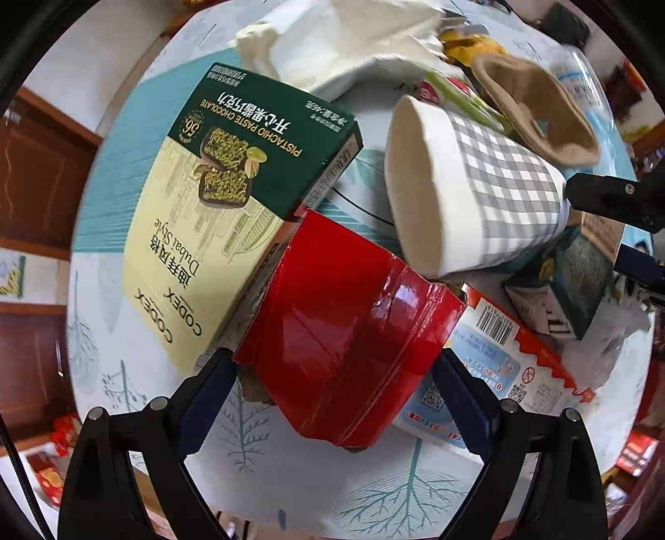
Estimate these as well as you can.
tree-print tablecloth visible ... yes
the point at [219, 352] depth estimate ... 101 mm
foreground pick, the flat printed package near [499, 366] vs the point at [406, 309] ... the point at [406, 309]
depth reading for the point at [169, 110] ... 145 mm
pixel of the glossy red box ... [349, 332]
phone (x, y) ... not in this picture
